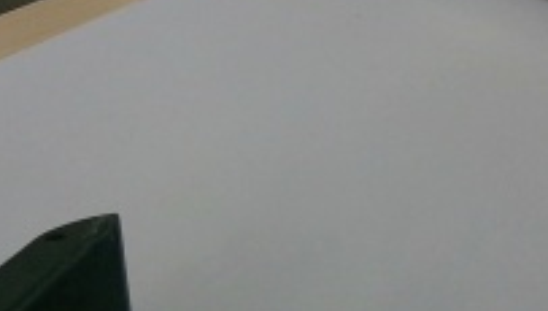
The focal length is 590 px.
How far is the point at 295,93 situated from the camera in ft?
1.075

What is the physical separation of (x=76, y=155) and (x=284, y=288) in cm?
13.1

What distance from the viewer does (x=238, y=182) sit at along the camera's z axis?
27.7 centimetres

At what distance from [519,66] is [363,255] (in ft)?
0.566

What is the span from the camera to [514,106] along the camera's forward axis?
307 millimetres

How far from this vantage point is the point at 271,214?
26.0 cm

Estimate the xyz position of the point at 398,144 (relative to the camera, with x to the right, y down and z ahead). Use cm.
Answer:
(6.3, -0.5, 29.0)

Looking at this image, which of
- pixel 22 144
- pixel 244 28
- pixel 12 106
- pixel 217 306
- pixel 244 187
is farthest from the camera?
pixel 244 28

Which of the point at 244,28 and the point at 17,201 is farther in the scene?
the point at 244,28

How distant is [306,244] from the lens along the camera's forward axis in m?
0.246

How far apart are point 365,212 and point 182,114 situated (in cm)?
11.7

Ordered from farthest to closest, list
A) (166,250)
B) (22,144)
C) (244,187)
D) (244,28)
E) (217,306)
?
(244,28) > (22,144) > (244,187) > (166,250) > (217,306)

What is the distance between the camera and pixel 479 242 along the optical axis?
0.240 metres

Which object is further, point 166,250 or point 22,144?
point 22,144

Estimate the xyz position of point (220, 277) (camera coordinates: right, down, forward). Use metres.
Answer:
(-0.021, 0.049, 0.236)

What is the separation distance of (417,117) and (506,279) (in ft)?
0.354

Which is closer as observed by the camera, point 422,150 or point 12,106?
point 422,150

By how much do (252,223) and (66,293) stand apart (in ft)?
0.590

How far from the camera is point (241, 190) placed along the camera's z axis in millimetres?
273

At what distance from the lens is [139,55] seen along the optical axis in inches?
14.36

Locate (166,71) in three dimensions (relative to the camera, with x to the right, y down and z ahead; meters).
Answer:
(-0.061, -0.047, 0.350)

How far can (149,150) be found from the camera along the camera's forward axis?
0.978 ft

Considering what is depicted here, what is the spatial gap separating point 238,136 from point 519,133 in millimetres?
144
